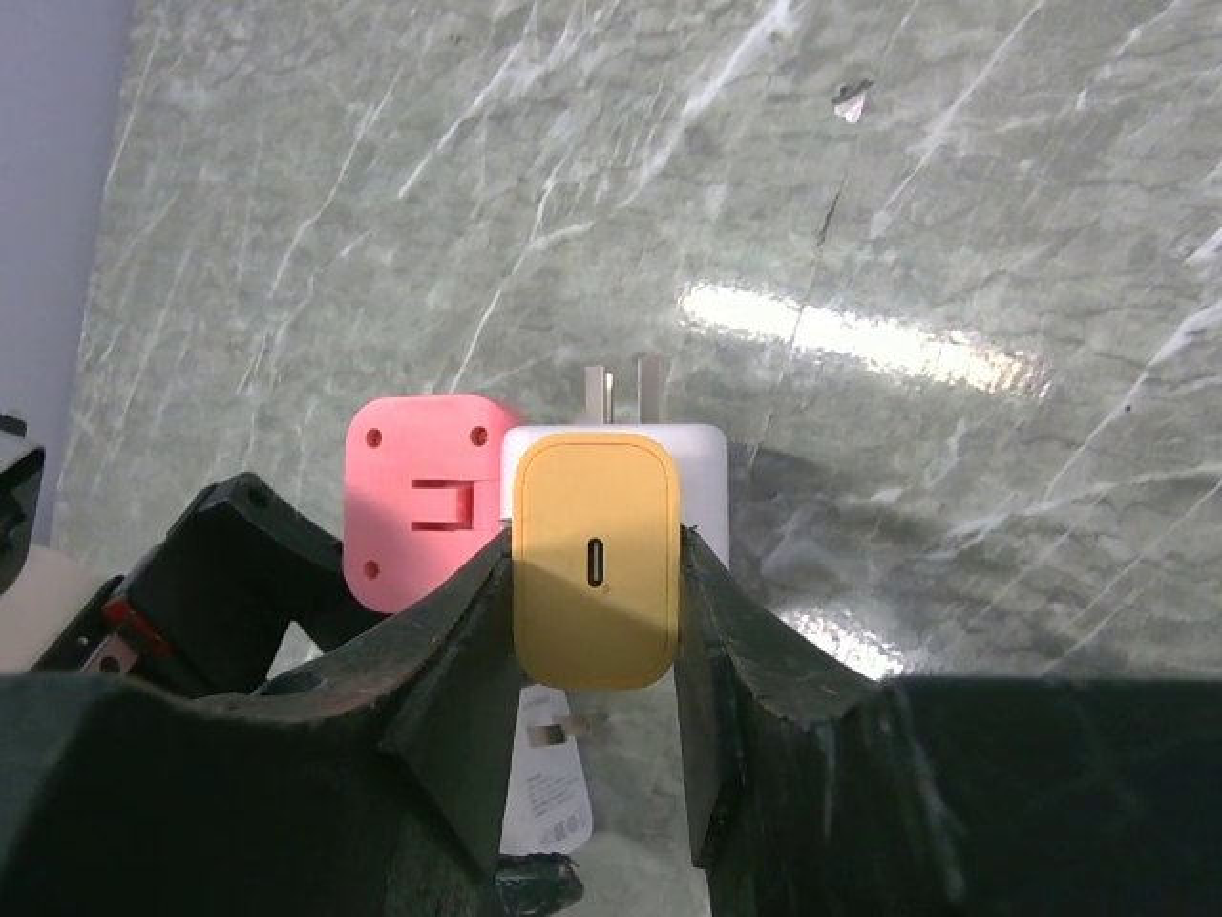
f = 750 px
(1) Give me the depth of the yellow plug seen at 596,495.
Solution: 12.3 cm.
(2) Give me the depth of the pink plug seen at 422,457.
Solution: 22.1 cm.
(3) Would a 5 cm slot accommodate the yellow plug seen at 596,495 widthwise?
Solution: Yes.
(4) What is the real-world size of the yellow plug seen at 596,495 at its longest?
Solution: 4.3 cm.
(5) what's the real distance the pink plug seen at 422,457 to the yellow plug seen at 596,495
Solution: 11.2 cm.
